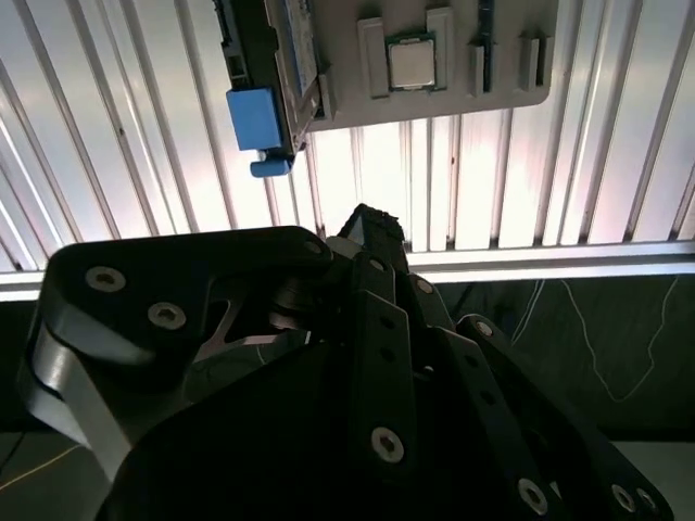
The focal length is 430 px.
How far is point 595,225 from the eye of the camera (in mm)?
383

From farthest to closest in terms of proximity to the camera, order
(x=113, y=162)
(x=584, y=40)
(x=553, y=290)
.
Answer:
1. (x=553, y=290)
2. (x=113, y=162)
3. (x=584, y=40)

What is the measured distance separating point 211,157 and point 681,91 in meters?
0.376

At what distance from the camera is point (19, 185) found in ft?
1.289

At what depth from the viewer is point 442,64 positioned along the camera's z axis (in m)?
0.306

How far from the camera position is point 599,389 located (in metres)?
1.622

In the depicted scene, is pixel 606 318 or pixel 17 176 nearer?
pixel 17 176

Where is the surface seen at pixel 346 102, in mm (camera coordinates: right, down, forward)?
(1, -120, 331)

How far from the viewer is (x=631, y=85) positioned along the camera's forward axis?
0.322 meters

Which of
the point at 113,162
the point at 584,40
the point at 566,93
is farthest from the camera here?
the point at 113,162

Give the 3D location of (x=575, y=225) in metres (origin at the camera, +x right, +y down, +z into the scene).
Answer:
(0.206, -0.030, 0.383)

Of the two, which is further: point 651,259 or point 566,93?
point 651,259

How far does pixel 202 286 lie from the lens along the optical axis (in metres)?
0.083

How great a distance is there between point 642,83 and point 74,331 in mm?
395

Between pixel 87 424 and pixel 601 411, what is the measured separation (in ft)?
6.609

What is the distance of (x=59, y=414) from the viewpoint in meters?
0.081

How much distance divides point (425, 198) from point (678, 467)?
78.41 inches

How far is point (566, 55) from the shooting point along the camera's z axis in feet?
1.030

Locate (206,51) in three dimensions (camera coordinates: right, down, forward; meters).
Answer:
(-0.105, -0.157, 0.325)

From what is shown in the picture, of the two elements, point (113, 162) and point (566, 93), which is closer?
point (566, 93)

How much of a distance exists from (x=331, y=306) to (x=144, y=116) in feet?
1.055

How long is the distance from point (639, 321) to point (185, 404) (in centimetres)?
173.4

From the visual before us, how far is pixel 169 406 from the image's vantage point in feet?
0.233
